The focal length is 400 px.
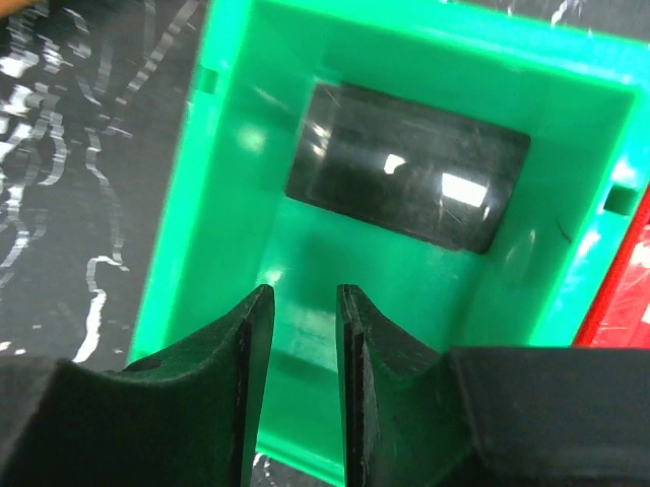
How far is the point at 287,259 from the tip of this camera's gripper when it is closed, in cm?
4.7

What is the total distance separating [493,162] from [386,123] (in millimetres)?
48

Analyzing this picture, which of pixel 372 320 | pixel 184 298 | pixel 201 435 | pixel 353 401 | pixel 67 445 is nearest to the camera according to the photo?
pixel 67 445

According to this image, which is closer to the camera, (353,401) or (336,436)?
(353,401)

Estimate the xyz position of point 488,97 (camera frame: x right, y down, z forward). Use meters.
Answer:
(0.054, -0.049, 0.131)

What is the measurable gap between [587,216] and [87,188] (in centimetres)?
22.6

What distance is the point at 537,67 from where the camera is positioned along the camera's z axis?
0.312 feet

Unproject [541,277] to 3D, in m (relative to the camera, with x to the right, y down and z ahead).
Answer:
(0.062, 0.009, 0.114)

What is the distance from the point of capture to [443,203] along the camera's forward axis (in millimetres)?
175

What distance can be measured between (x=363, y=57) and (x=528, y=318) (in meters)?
0.10

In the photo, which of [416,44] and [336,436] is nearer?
[416,44]

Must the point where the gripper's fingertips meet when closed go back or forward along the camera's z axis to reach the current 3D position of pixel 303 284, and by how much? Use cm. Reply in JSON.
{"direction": "forward", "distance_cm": 4.5}

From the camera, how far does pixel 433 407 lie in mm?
41

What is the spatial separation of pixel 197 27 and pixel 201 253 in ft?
0.41

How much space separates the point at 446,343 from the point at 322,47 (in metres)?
0.14

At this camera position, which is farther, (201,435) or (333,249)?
(333,249)

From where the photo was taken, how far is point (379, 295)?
0.616ft

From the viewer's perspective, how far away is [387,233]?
0.18 m

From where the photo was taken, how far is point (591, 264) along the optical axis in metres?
0.10

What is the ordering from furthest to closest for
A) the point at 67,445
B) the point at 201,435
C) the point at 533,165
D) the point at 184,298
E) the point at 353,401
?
the point at 533,165
the point at 184,298
the point at 353,401
the point at 201,435
the point at 67,445

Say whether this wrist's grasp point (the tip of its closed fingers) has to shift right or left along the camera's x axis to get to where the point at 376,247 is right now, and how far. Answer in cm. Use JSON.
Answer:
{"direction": "right", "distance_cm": 3.1}

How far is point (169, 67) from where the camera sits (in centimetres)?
19.4

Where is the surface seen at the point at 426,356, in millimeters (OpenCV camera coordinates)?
(20, 22, 79)

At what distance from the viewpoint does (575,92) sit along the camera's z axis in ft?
0.33

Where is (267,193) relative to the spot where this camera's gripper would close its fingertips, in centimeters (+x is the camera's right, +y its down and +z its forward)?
(-1.6, -4.0, 1.9)

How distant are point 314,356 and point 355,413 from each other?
12.1 cm

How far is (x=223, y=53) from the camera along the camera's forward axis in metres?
0.11
